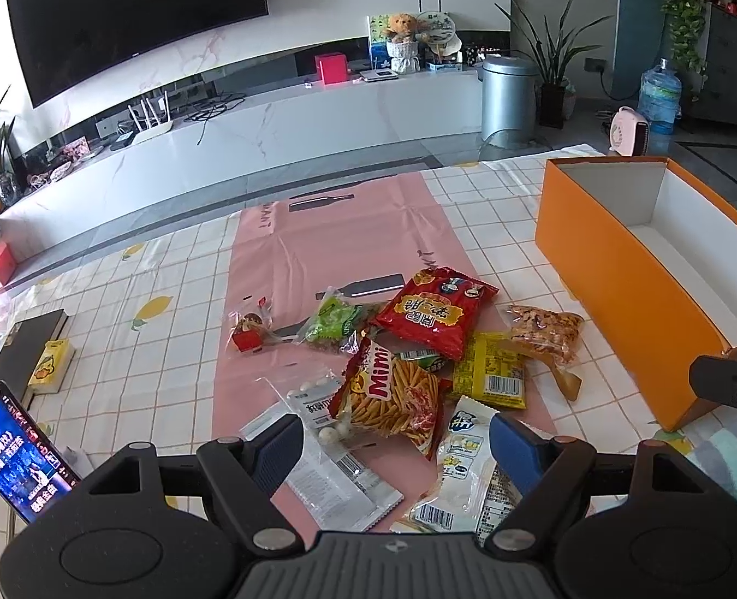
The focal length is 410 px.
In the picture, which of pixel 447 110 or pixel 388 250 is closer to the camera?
pixel 388 250

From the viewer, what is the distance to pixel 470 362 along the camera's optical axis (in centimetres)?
34.9

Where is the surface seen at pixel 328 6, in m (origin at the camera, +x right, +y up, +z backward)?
(-0.202, 1.332, -1.494)

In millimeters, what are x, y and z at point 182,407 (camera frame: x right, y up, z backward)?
(-186, -103, -363)

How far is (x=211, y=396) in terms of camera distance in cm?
37.0

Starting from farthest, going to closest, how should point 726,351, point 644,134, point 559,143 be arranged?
point 559,143
point 644,134
point 726,351

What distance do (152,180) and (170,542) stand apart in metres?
1.895

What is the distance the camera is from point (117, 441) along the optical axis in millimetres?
338

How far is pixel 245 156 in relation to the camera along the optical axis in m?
1.656

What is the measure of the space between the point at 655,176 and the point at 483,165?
294 mm

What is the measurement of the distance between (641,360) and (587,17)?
2370 millimetres

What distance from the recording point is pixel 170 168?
158.6cm

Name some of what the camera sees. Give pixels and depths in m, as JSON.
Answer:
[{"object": "yellow packet", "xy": [495, 371], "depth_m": 0.338}, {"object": "red bag", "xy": [435, 308], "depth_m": 0.379}, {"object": "orange Mimi stick-snack bag", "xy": [394, 396], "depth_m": 0.291}, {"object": "yellow carton", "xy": [49, 366], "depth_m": 0.397}, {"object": "pink sheet", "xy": [339, 243], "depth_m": 0.522}, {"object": "green bag", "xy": [334, 321], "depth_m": 0.389}]

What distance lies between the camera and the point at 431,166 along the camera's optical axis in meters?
1.572

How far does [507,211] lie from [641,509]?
1.746ft

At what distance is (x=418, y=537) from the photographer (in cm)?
5.8

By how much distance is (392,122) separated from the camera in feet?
5.620

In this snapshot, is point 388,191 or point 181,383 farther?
point 388,191
